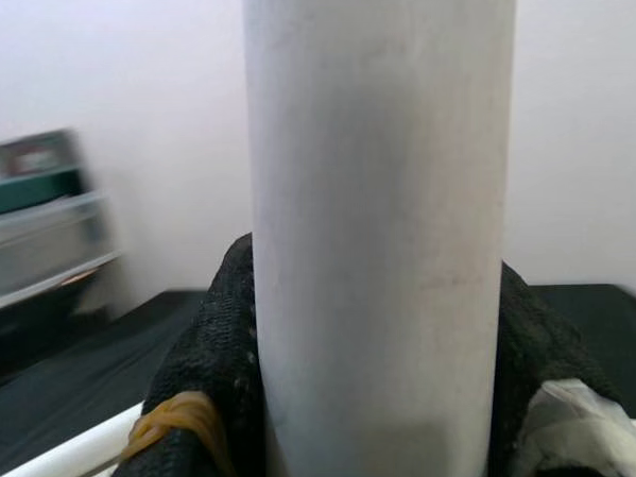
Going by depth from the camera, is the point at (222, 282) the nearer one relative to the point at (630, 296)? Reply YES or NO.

YES

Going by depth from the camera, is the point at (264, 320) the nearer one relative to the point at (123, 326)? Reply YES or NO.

YES

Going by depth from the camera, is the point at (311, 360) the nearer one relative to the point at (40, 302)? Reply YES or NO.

YES

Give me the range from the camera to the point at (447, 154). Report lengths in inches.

about 2.4in

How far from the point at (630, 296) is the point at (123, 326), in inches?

about 32.4in

